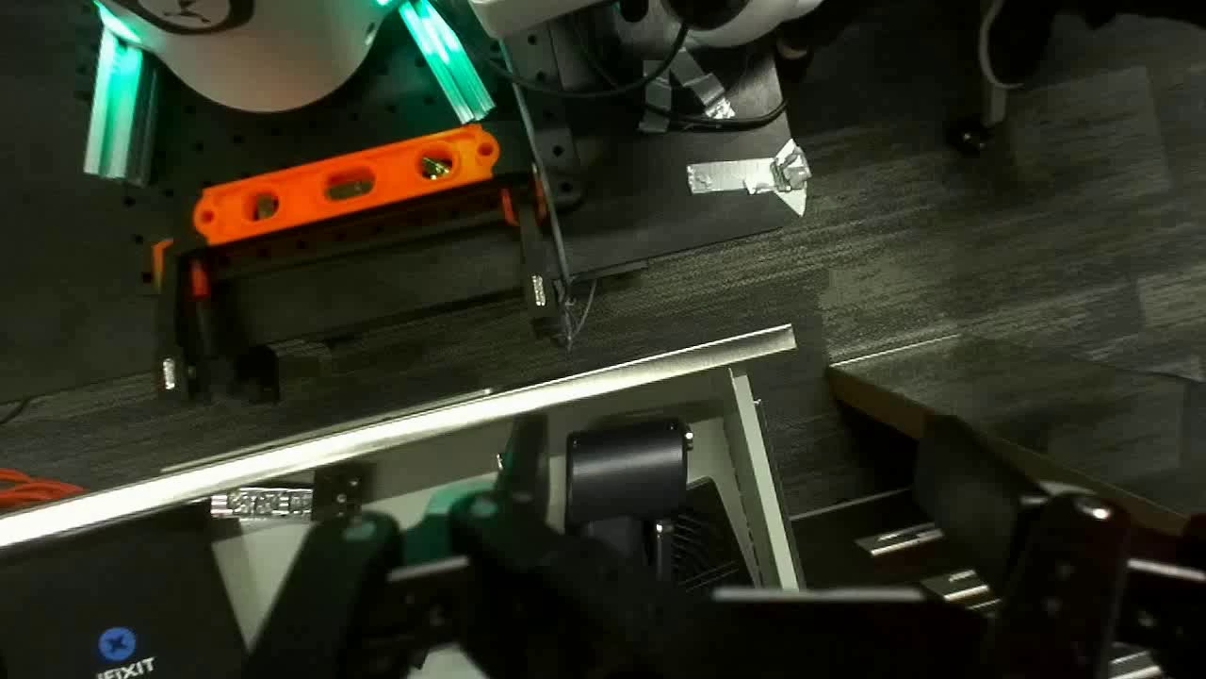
Query: Work out how long the metal rails is.
(A) 126 mm (B) 84 mm
Result: B
Query: How far into the scene is the metal rails, counting from the camera?
(A) 207 mm (B) 428 mm
Result: B
